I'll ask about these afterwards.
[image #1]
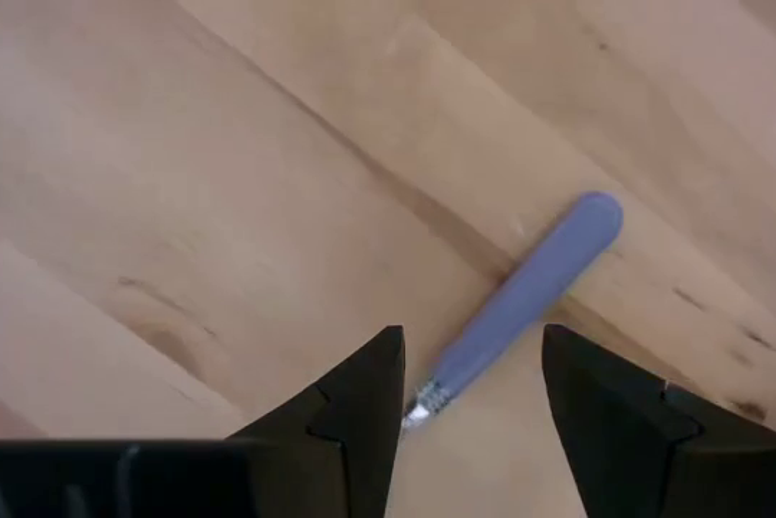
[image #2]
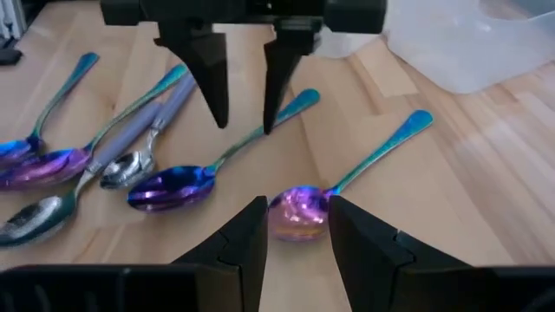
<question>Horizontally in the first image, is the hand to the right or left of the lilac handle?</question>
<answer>left</answer>
